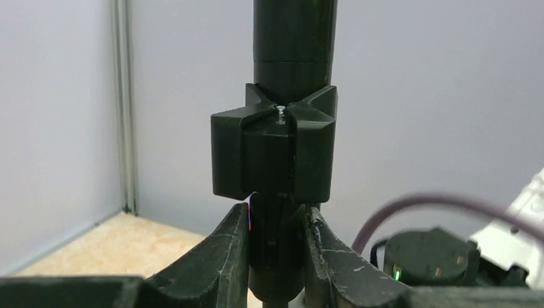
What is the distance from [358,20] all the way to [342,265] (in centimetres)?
63.5

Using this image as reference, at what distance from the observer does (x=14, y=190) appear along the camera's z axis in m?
0.640

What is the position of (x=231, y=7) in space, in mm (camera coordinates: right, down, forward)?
(-78, -286, 712)

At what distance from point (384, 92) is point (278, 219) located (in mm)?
597

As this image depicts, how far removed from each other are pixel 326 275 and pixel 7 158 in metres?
0.717

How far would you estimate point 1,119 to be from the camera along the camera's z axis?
1.958ft

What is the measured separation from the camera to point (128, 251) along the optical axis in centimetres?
72.0

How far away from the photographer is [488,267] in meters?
0.312

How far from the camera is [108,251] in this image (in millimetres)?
718

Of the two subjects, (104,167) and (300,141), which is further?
(104,167)

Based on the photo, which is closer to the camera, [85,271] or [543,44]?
[543,44]

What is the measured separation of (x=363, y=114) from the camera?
0.687 metres

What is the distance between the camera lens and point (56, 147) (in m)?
0.709

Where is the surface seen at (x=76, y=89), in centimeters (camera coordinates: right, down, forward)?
(-39.4, -13.0, 72.8)

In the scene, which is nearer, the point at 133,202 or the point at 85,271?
the point at 85,271

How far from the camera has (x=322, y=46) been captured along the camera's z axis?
0.133 meters

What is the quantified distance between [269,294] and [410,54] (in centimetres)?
60.0

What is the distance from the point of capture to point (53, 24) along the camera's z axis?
0.658 meters

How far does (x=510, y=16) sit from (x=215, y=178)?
647 mm

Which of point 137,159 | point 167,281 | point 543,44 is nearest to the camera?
point 167,281

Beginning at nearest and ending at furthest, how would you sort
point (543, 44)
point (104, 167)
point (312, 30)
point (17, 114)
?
1. point (312, 30)
2. point (543, 44)
3. point (17, 114)
4. point (104, 167)

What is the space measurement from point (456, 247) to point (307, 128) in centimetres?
21.4

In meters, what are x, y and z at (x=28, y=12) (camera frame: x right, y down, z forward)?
(-0.410, -0.237, 0.612)
